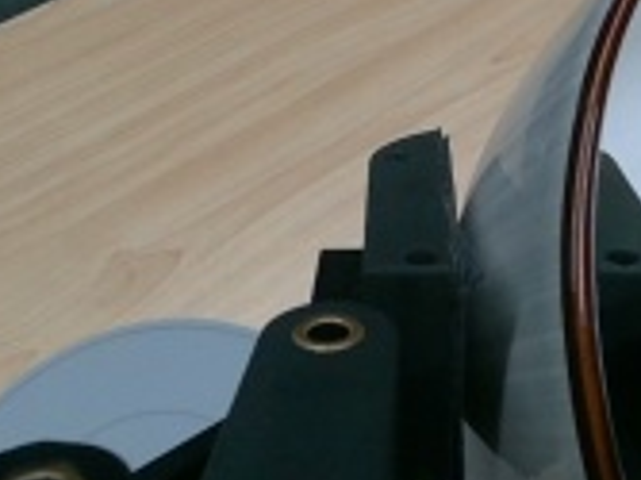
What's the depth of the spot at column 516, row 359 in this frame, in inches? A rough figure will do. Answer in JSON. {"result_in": 3}
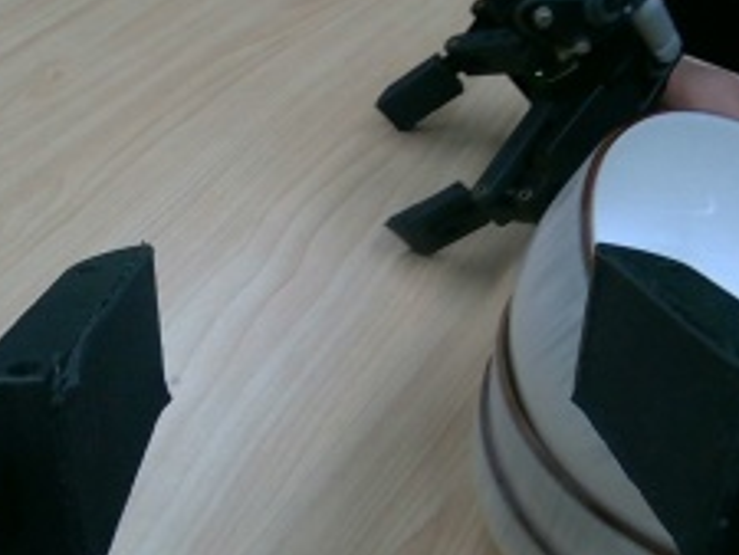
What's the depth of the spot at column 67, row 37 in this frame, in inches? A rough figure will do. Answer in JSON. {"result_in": 16}
